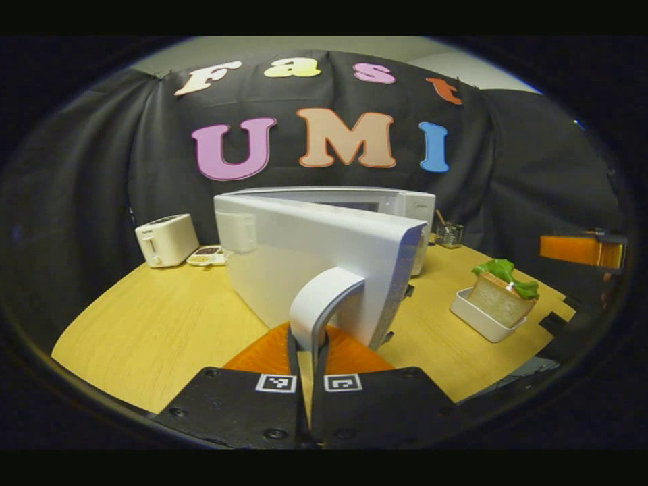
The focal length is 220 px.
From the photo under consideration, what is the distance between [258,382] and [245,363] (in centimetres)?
2.4

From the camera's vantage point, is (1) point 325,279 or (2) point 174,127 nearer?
(1) point 325,279

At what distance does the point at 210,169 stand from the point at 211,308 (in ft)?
1.765

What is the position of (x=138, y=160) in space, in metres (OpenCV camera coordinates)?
(-0.689, -0.362, 0.528)

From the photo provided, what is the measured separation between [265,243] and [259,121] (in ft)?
2.010

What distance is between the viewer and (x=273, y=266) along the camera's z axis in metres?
0.200

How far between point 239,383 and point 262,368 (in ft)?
0.066

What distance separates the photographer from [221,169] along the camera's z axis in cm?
62.8

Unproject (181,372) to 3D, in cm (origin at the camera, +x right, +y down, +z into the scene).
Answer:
(-17.6, 18.7, 17.9)

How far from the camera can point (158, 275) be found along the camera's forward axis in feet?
1.452

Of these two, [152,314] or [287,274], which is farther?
[152,314]

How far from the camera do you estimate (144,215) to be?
24.29 inches

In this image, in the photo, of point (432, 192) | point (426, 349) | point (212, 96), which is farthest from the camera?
point (432, 192)

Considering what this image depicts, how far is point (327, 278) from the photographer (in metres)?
0.121

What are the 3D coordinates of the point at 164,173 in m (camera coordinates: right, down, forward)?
(-0.567, -0.293, 0.581)

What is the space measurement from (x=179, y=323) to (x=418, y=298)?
436 mm

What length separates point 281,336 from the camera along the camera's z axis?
0.390ft

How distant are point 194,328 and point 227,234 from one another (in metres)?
0.182

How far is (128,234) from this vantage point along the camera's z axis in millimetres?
592

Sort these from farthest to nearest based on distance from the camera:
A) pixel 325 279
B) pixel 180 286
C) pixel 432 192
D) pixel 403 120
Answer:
pixel 432 192 > pixel 403 120 > pixel 180 286 > pixel 325 279

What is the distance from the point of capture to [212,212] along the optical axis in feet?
2.234

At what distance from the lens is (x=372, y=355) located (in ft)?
0.328

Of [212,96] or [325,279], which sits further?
[212,96]
